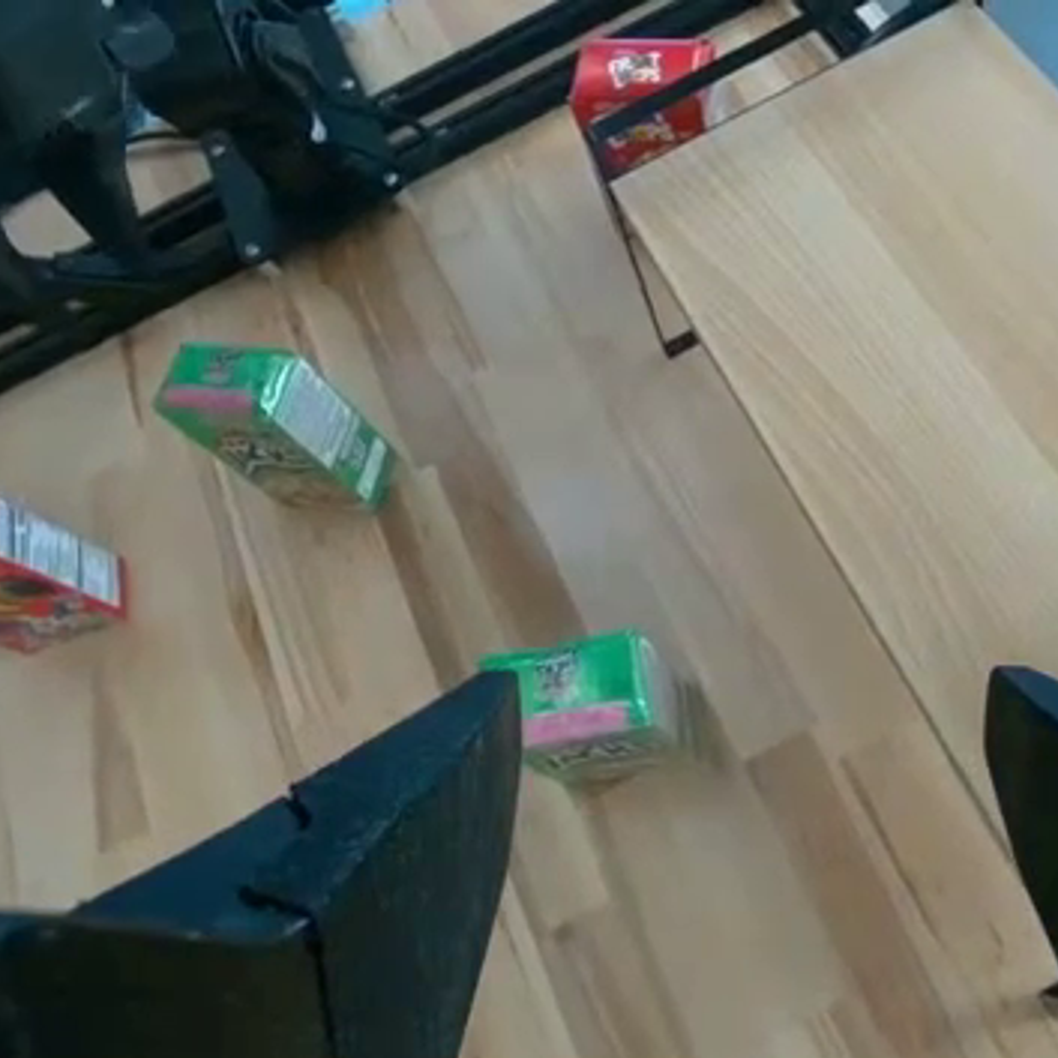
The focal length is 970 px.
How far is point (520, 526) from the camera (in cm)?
57.2
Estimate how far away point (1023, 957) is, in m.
0.442
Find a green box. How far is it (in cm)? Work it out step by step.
Location: (250, 403)
Edge pixels: (180, 350), (382, 495)
Apparent span = sqrt((382 - 180)^2 + (495 - 350)^2) = 249 px
True span ≈ 13.4 cm
Distance = focal length * true span / apparent span = 970 * 13.4 / 249 = 52.2 cm
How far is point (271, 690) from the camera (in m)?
0.561
